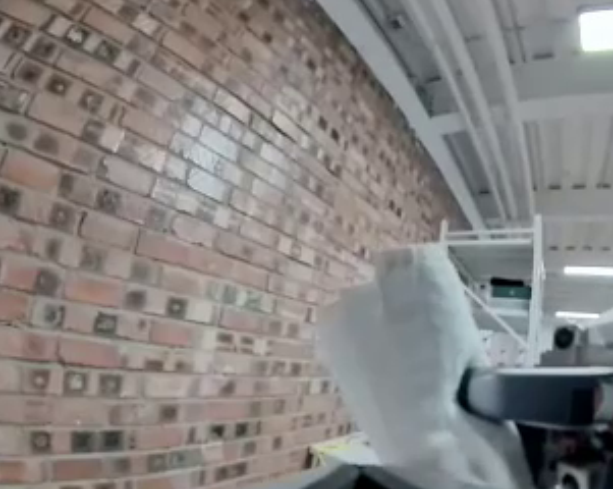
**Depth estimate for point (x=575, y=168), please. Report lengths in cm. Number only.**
201.8

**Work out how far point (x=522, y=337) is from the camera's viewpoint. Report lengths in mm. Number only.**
1562

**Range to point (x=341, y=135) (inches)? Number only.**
49.6

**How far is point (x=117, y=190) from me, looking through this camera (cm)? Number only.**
61.4

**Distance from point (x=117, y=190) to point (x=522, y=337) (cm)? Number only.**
207.2

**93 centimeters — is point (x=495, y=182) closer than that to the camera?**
No

